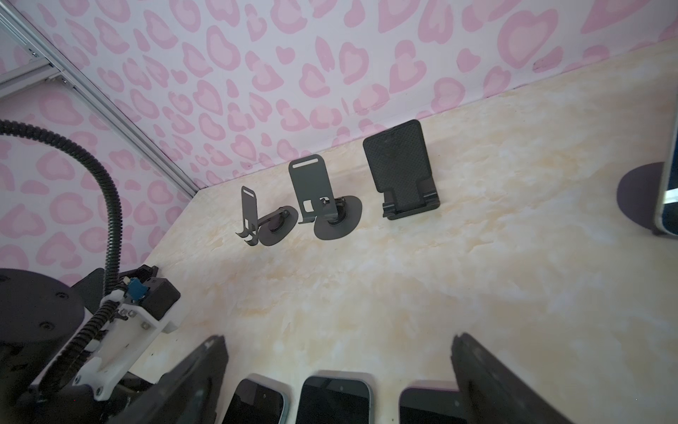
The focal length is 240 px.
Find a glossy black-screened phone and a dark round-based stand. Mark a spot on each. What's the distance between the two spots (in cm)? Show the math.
Glossy black-screened phone: at (427, 405), depth ≈ 17.9 cm
Dark round-based stand: at (328, 230), depth ≈ 36.4 cm
Gap across the image ≈ 13.7 cm
Depth gap = 36.4 − 17.9 = 18.5 cm
Total distance = √(gap across the image² + depth gap²) = √(13.7² + 18.5²) = 23.0 cm
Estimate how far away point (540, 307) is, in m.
0.194
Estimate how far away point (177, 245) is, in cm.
56.9
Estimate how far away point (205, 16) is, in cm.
44.0
